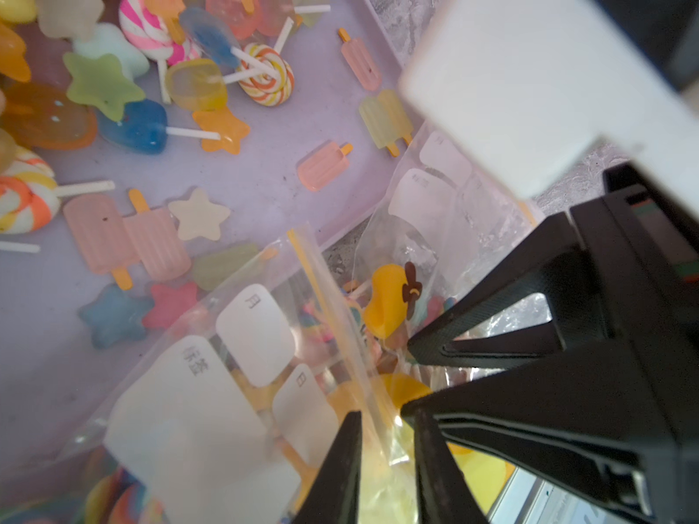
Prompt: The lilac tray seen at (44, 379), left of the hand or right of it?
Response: left

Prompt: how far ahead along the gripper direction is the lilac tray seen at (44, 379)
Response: 0.4 inches

